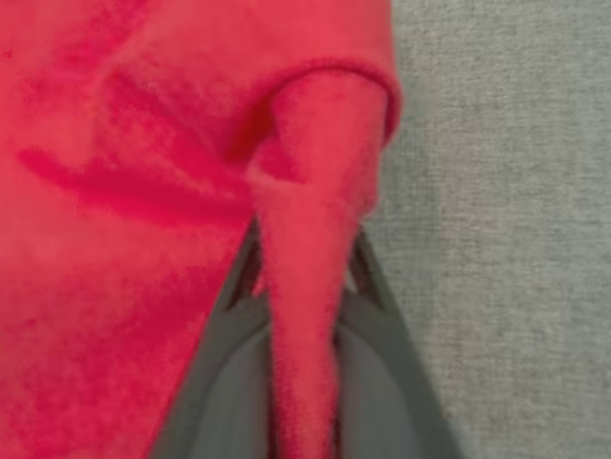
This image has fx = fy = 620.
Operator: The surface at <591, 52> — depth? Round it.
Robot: 16 centimetres
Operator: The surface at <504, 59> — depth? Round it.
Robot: 16 centimetres
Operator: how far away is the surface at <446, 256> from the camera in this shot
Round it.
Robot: 15 centimetres
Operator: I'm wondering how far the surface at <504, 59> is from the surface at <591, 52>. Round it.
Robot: 2 centimetres
